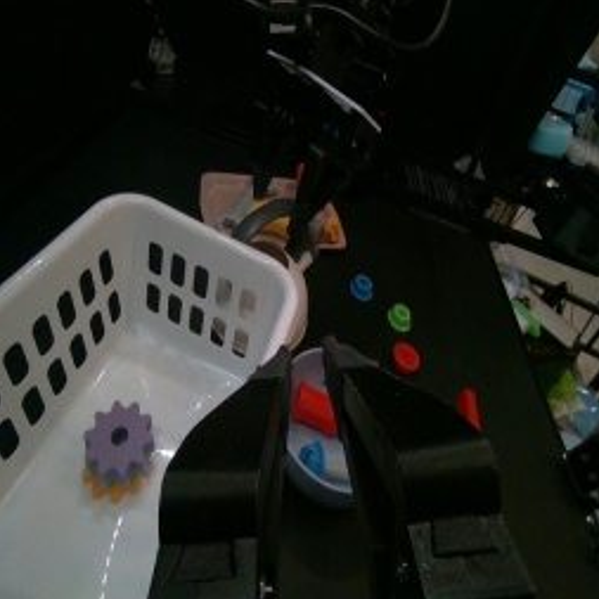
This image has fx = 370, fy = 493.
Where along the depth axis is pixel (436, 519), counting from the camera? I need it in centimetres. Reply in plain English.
Roughly 7.1 cm from the viewpoint.
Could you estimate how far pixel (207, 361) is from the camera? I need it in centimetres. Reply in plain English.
It's about 41.5 cm away.
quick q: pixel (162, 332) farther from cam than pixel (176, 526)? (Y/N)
Y.
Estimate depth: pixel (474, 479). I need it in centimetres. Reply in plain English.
I'd say 7.1 cm.
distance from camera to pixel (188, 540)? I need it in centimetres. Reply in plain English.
That's 6.9 cm.
